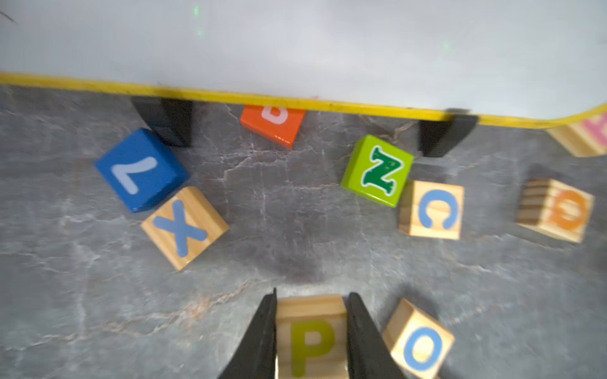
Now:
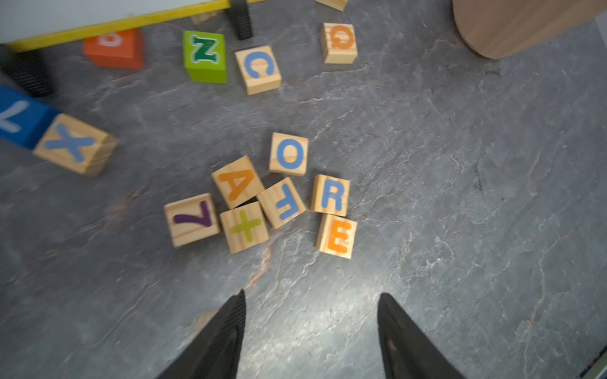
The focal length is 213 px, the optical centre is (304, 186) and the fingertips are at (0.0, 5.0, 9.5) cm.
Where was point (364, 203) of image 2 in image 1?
out of view
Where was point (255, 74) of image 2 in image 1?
[428, 221]
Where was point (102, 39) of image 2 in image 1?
[266, 110]
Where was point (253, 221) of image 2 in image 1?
out of view
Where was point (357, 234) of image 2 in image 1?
out of view
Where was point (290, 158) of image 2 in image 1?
[420, 355]
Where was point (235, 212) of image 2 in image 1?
out of view
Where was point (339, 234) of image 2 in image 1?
out of view
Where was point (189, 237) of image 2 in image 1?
out of view
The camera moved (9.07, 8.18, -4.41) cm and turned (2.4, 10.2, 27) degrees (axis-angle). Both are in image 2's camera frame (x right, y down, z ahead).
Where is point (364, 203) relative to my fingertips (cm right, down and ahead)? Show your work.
Match in image 1: out of view, so can't triangulate
Depth: about 20.3 cm
Right of the camera = (x - centre x) * depth / focal length = (364 - 304) * 20.3 / 213 = 5.7 cm
Down from the camera = (y - centre y) * depth / focal length = (203 - 186) * 20.3 / 213 = 1.6 cm
From the fingertips = (right, down, depth) - fingertips = (5.7, 1.6, 20.3) - (0.0, 5.0, 9.5) = (5.7, -3.4, 10.8) cm
If I closed now, would that point be between the fingertips? no
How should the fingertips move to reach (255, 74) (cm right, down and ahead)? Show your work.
Match in image 1: (428, 221)
Lens distortion: small
Corrected for the turn = (428, 221) rotated by (-2.4, -10.2, -27) degrees = (387, 180)
Shift in x = 387 - 255 = 132 px
Pixels from centre = 387 - 304 = 83 px
Depth = (focal length * move right - pixels from centre * move ahead) / shift = (213 * 9.07 - 83 * (-4.41)) / 132 = (1931.91 - (-366.03)) / 132 = 2297.94 / 132 = 17.4 cm
Right of the camera: about -4.0 cm
Down from the camera: about -8.7 cm
From the fingertips = (right, down, depth) - fingertips = (-4.0, -8.7, 17.4) - (0.0, 5.0, 9.5) = (-4.0, -13.7, 7.9) cm
If I closed now, would that point be between the fingertips? no
